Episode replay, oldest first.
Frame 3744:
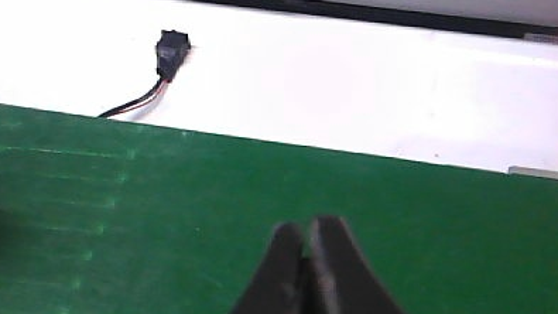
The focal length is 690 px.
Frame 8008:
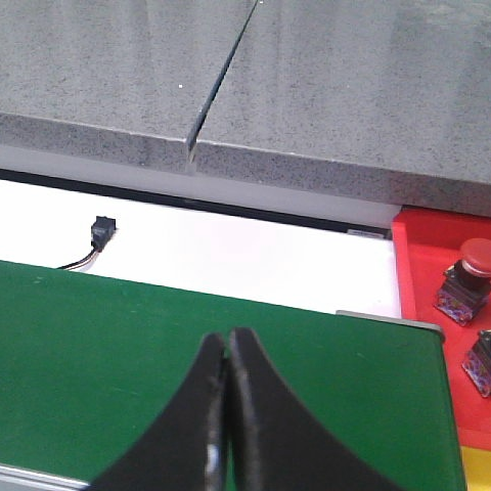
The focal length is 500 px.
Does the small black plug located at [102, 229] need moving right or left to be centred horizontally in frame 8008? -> right
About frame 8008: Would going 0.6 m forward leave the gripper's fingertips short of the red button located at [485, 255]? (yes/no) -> No
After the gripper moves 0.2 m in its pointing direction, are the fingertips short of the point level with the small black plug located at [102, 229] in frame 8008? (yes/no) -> Yes
